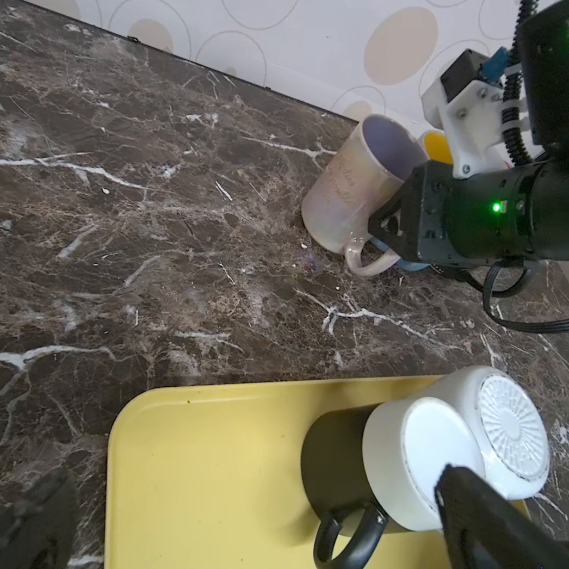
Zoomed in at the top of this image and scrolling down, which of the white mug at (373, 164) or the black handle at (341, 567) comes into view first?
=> the white mug
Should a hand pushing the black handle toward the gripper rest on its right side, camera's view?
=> yes
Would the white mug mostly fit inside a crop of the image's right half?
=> yes
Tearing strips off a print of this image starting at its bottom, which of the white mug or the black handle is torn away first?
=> the black handle
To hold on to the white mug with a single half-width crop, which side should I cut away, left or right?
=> left
